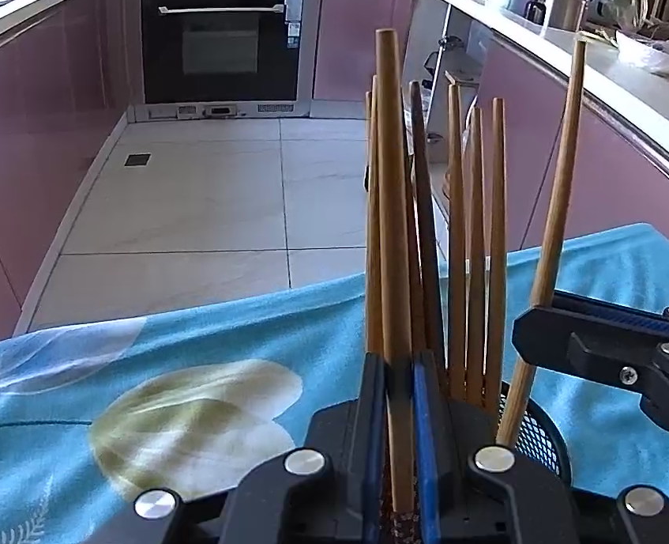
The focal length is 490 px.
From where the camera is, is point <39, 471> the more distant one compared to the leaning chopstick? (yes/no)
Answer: Yes.
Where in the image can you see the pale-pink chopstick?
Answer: No pale-pink chopstick in view, so I can't say.
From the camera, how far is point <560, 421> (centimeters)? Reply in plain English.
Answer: I'd say 27.9 cm.
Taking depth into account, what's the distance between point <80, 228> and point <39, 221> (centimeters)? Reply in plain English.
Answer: That's roughly 28.6 cm.
